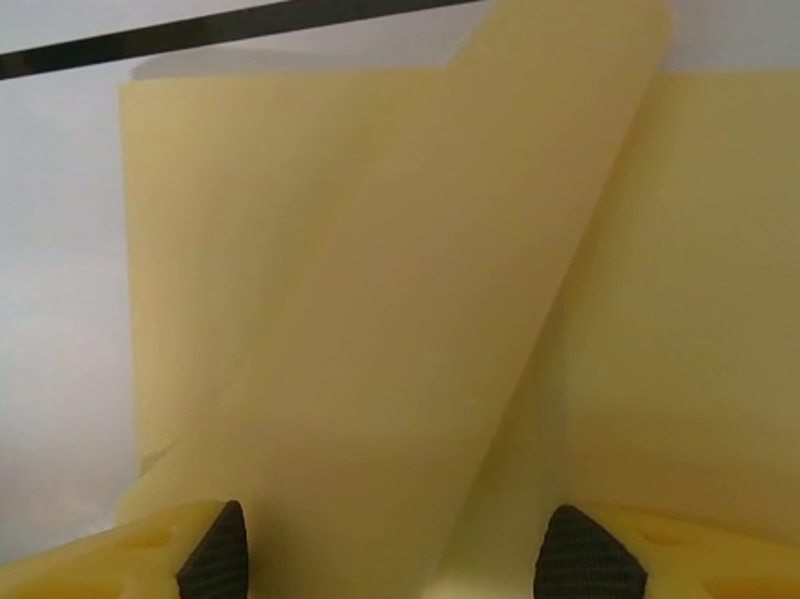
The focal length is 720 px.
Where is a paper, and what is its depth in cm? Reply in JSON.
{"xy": [349, 435], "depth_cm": 9.8}
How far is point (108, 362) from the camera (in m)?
0.111
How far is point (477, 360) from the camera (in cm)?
9.2
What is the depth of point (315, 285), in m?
0.098
